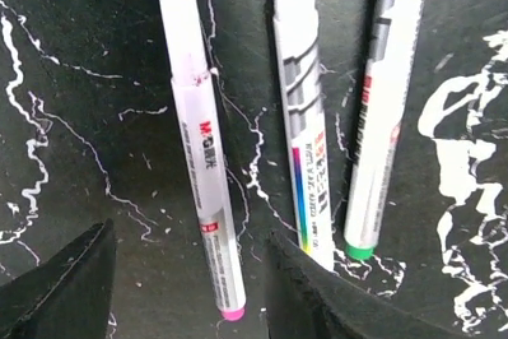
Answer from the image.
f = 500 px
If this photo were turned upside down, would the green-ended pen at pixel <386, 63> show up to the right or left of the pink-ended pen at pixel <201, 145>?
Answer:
left
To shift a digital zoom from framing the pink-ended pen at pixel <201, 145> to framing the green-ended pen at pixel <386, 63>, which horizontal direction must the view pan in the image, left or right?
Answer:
right
